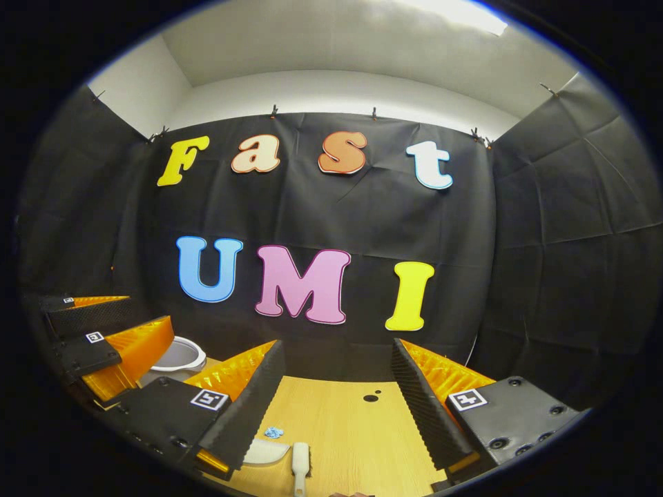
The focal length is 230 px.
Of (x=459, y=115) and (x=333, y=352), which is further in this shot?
(x=459, y=115)

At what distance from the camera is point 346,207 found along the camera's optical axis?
1.03m

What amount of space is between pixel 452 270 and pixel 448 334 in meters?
0.37

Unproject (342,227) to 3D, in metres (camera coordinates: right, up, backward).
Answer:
(0.049, 0.110, -1.008)

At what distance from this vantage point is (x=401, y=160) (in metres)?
1.07

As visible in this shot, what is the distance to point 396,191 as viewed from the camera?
1.04 m

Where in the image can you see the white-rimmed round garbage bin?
(179,355)

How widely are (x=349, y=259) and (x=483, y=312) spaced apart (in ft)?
2.59

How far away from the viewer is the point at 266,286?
960 millimetres

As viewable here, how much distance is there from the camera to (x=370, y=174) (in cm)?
105.3

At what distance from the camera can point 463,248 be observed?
98.3cm

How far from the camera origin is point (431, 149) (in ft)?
3.59

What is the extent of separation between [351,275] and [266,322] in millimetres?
463

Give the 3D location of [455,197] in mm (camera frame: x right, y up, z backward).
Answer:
(677, 326, -1045)

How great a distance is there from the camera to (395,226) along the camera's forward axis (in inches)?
39.70

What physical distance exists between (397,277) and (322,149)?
0.85 m
